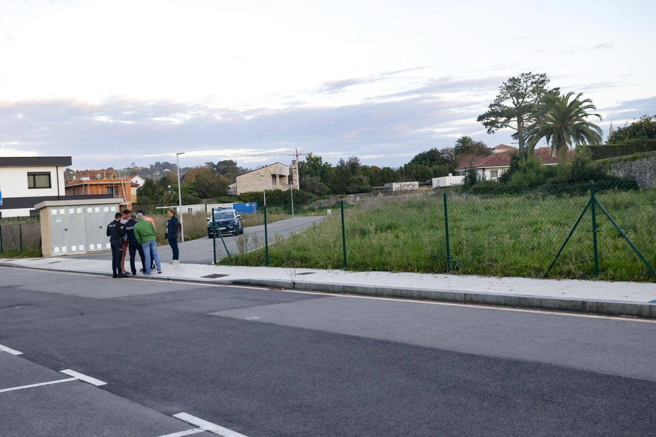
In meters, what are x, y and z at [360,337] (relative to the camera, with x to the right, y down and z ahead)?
(0.42, 1.56, 7.96)

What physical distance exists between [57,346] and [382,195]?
1895cm

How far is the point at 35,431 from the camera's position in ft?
16.2

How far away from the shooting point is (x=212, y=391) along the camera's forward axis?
5819mm

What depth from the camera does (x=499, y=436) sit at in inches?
173

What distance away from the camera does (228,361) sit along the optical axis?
6984mm

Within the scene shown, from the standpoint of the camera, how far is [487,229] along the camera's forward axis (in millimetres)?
15708

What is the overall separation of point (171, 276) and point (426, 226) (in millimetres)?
7469

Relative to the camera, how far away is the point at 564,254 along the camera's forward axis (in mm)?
11573

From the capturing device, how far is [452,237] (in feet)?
47.3

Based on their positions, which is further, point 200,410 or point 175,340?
point 175,340

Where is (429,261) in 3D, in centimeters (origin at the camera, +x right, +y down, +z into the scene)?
(227, 95, 1354)

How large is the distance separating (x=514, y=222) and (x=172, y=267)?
402 inches

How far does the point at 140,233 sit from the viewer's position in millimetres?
17039

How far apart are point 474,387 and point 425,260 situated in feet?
26.6

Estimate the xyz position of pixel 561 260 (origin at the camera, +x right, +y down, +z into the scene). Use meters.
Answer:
(4.42, 0.79, 11.50)

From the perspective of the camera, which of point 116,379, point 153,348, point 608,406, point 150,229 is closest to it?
point 608,406

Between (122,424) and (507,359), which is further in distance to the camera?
(507,359)

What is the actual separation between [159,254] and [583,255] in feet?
58.3

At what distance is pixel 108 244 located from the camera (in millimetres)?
29327

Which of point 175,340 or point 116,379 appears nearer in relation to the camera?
point 116,379

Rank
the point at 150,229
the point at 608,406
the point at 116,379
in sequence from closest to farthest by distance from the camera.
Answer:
the point at 608,406
the point at 116,379
the point at 150,229

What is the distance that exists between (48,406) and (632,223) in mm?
11497
